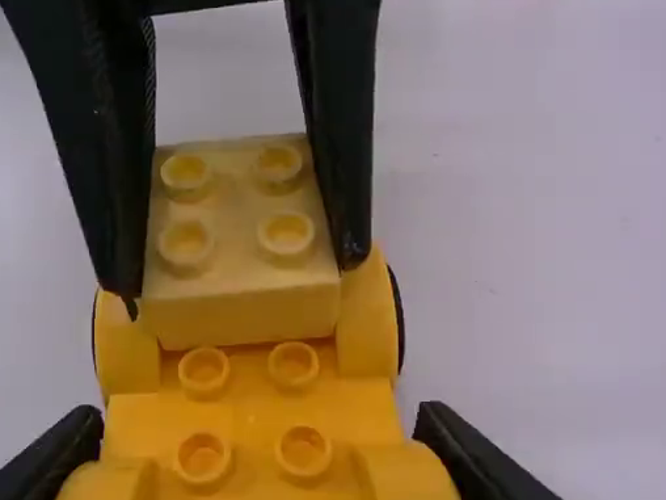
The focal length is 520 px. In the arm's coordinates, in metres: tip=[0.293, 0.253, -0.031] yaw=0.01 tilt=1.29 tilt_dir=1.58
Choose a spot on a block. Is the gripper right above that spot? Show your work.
Block: pixel (237, 214)
Going straight down, the gripper lands at: (267, 433)
Gap right in the image: about -0.005 m
Gap up in the image: about 0.025 m
Image right, in the arm's axes = (cos(yaw), sin(yaw)) = (cos(0.01), sin(0.01)) = (1.000, 0.010)
Image up, in the arm's axes = (-sin(yaw), cos(yaw)) = (-0.010, 1.000)
Move = gap right * image right + gap up * image up = -0.005 * (1.000, 0.010) + 0.025 * (-0.010, 1.000) = (-0.005, 0.025) m
New position = tip + move = (0.293, 0.253) + (-0.005, 0.025) = (0.288, 0.278) m
Length of the move = sqrt((-0.005)^2 + 0.025^2) = 0.025 m
Lined up (within 0.02 m)? 0.025 >= 0.02, so no
